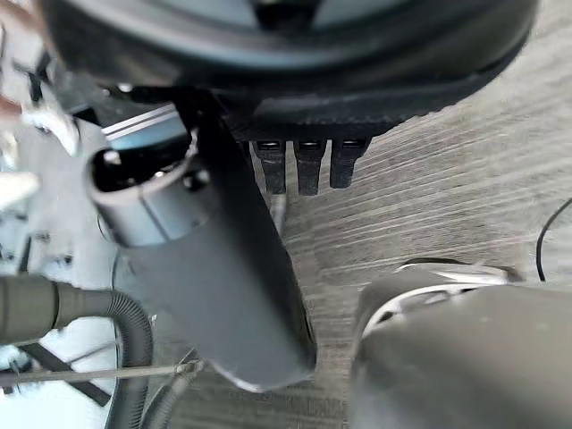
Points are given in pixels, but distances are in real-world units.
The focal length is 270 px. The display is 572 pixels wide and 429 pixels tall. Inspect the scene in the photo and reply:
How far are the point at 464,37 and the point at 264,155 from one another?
0.335 ft

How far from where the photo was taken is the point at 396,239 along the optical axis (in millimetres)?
575

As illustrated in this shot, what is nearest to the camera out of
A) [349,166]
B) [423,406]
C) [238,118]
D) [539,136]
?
[238,118]

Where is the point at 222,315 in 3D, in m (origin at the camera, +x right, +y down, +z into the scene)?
(-0.016, 0.023, 0.066)

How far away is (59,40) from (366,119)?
0.191ft

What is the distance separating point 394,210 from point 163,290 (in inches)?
22.92

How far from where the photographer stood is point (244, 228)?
62mm

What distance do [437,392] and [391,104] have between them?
0.099 metres

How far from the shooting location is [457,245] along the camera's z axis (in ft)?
1.708

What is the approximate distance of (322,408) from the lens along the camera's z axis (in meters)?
0.622

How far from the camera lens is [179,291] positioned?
0.060m

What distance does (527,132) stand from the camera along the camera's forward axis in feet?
1.586

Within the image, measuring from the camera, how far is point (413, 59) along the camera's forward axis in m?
0.043

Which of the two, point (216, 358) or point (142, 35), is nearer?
point (142, 35)

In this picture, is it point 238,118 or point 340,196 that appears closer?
point 238,118

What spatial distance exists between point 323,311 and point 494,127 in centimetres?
51.7

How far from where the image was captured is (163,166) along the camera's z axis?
57 millimetres

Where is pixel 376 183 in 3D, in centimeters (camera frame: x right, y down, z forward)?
(19.5, -8.1, 60.8)

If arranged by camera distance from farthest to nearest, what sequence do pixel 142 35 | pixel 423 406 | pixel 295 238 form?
pixel 295 238
pixel 423 406
pixel 142 35

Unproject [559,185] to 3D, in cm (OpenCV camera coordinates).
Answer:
(46.2, -5.9, 45.5)

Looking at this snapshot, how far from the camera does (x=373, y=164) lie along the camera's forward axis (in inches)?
24.24

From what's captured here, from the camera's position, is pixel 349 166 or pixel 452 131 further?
pixel 452 131

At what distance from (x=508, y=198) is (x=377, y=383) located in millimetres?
531
